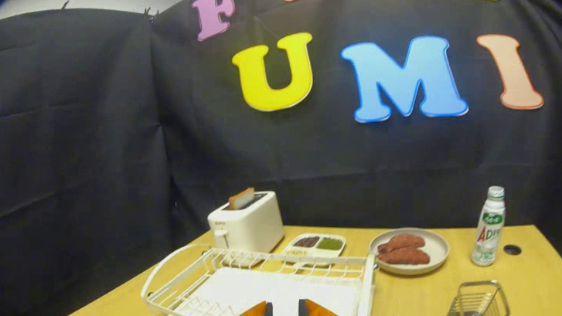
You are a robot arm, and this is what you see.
### Where along the depth axis is the surface at x=207, y=66, counting from the camera in m? Tell me briefly.
Roughly 0.940m from the viewpoint.

### Where along the depth axis is the surface at x=281, y=282, counting from the camera in m? Tell me briefly.
Roughly 0.481m from the viewpoint.

### Where along the depth axis is the surface at x=372, y=38, counting from the camera in m? Tell me briefly.
Roughly 0.709m from the viewpoint.

### Where along the depth axis is the surface at x=117, y=41, counting from the camera in m? Tell me briefly.
Roughly 0.854m from the viewpoint.

### Where along the depth axis is the surface at x=342, y=42, counting from the camera in m? Tell me briefly.
Roughly 0.751m from the viewpoint.

